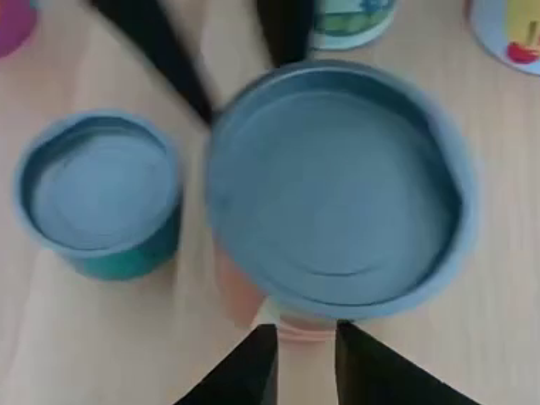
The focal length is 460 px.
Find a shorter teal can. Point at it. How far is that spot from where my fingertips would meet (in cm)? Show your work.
Where the fingertips would meet: pixel (303, 341), depth ≈ 11.0 cm
Shorter teal can: pixel (97, 184), depth ≈ 18.6 cm
Ahead = object depth - fingertip depth = 18.6 - 11.0 = 7.6 cm
Right of the fingertips ≈ -7.7 cm
Down from the fingertips ≈ -5.0 cm
Distance = sqrt(ahead^2 + right^2 + down^2) = sqrt(7.6^2 + (-7.7)^2 + (-5.0)^2) = 11.9 cm
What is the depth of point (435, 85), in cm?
18.8
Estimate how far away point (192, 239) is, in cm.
20.8
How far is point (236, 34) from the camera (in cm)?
20.0
